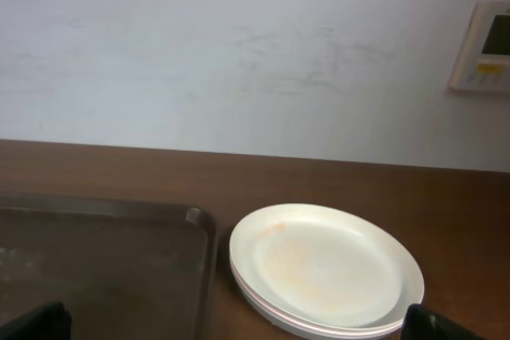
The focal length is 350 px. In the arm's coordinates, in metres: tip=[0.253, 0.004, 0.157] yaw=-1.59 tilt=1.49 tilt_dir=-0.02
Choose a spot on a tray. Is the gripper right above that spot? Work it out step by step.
Tray: pixel (43, 281)
Where the gripper would land: below the picture
Offset right in the picture ≈ -0.173 m
Offset up in the picture ≈ 0.178 m
Picture right, in the arm's axes = (cos(yaw), sin(yaw)) = (cos(-1.59), sin(-1.59)) = (-0.019, -1.000)
Picture up, in the arm's axes = (-sin(yaw), cos(yaw)) = (1.000, -0.019)
Move = offset right · picture right + offset up · picture up = -0.173 · (-0.019, -1.000) + 0.178 · (1.000, -0.019) = (0.181, 0.170) m
Goal = tip + move = (0.253, 0.004) + (0.181, 0.170) = (0.434, 0.174) m
Length of the move = √(0.181² + 0.170²) = 0.248 m
Lined up (within 0.02 m)? 0.248 ≥ 0.02, so no
